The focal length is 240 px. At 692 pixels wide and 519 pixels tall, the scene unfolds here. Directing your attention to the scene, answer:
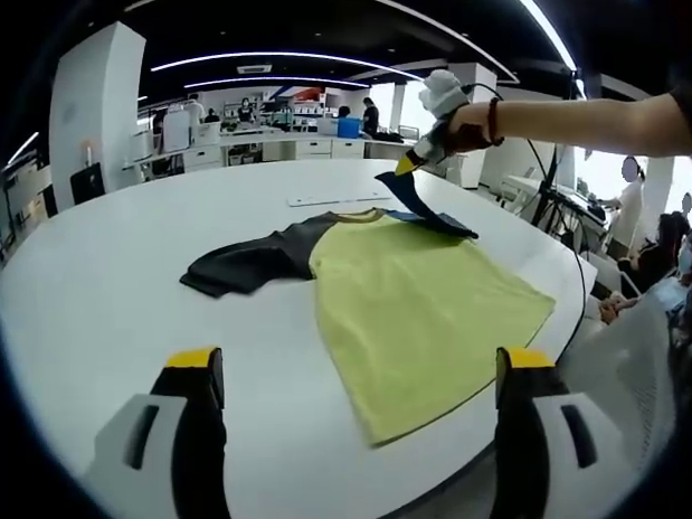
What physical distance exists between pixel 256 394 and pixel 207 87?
752.2cm

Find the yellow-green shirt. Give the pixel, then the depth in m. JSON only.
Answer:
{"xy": [426, 308], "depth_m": 0.285}

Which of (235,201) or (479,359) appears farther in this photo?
(235,201)

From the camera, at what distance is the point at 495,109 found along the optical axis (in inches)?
8.69

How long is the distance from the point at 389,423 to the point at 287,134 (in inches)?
119.60

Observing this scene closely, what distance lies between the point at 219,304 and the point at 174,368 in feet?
0.709

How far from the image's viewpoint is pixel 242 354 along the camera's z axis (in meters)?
0.213

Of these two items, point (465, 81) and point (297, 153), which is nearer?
point (297, 153)

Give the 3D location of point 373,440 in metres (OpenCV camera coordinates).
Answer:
(0.021, 0.148, 0.151)

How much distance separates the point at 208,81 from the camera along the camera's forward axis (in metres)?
4.099

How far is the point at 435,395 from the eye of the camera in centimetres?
18.5

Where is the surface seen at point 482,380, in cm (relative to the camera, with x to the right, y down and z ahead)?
(14.1, 12.9, 19.4)

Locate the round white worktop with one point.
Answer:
(89, 313)

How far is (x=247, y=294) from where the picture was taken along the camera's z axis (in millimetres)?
288

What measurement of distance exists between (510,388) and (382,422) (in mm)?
137

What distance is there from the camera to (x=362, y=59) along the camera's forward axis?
13.334 feet

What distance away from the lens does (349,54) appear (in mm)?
3874

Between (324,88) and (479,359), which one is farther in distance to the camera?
(324,88)

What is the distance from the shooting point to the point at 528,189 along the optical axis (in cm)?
166.0
